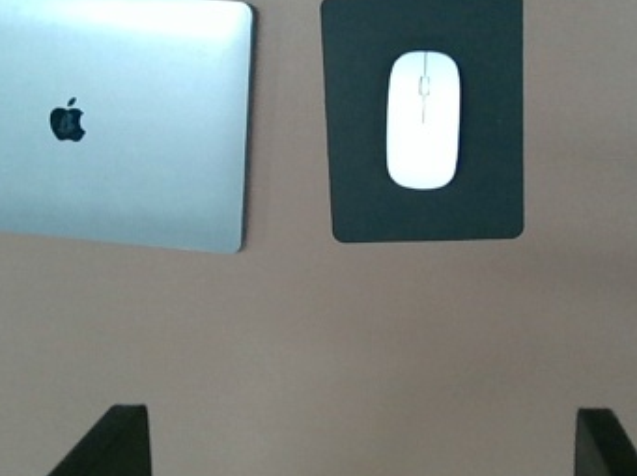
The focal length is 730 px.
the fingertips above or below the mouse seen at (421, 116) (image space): below
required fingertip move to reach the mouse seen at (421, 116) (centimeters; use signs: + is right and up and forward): 2, 7, 43
